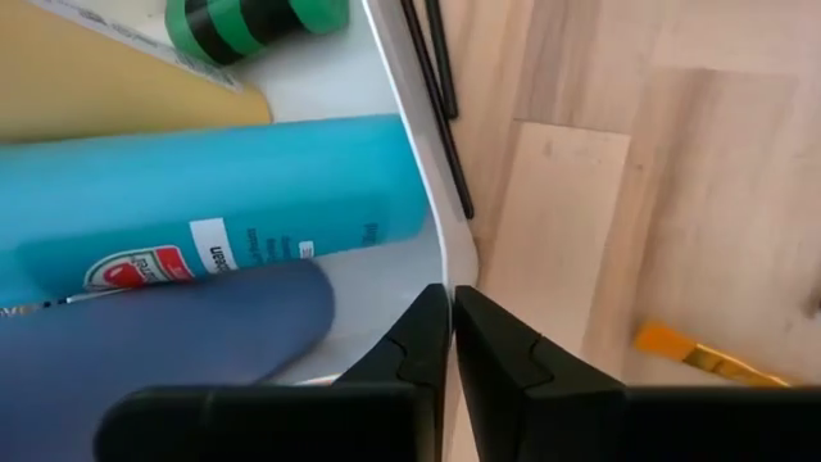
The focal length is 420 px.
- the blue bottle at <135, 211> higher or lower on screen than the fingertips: higher
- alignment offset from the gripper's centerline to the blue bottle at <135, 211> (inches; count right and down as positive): -3.4, -0.9
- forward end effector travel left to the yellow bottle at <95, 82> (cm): 4.6
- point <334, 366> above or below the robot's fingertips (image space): below
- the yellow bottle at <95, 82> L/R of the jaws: left
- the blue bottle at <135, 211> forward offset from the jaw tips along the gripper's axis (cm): 1.1
